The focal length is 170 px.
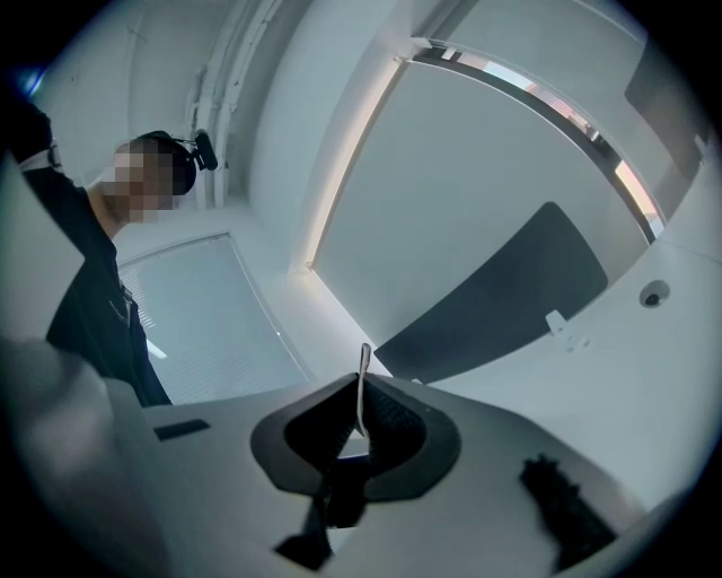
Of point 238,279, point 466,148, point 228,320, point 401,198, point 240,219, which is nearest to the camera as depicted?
point 466,148

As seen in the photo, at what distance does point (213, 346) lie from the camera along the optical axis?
29.33 inches

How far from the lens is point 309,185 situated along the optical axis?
768mm

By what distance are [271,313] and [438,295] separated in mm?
940

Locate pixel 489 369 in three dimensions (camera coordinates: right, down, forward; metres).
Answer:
(0.381, 0.250, 0.409)

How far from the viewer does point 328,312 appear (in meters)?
1.11

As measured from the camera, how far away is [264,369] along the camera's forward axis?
791 millimetres

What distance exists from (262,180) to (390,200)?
110.0cm

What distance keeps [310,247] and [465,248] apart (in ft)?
3.01

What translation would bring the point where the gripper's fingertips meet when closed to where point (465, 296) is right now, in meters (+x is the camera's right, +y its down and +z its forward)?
(0.286, -0.026, 0.310)

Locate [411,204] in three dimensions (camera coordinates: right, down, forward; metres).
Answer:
(0.200, -0.332, 0.639)

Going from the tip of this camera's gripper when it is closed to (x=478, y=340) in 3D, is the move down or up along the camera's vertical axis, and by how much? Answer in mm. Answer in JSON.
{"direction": "down", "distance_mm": 105}

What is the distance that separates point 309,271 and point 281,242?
0.30m

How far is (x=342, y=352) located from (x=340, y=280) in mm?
450

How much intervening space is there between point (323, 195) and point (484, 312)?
90.1 centimetres

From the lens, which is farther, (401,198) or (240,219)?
(240,219)

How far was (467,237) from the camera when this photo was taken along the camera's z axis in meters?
0.54

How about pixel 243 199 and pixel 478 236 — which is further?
pixel 243 199

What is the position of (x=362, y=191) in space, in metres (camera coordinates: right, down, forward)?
(0.004, -0.461, 0.761)

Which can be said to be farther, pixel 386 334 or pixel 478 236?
pixel 386 334

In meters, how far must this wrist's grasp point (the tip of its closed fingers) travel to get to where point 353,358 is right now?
0.95

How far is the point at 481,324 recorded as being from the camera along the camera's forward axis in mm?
410

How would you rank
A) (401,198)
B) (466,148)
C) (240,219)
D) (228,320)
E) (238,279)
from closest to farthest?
(466,148)
(401,198)
(228,320)
(238,279)
(240,219)

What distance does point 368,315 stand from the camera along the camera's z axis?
3.334 feet

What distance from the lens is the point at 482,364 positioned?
17.42 inches

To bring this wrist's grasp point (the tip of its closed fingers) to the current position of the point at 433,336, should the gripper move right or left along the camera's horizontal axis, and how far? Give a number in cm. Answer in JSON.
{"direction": "right", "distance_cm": 24.5}

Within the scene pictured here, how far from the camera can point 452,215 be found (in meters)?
0.55
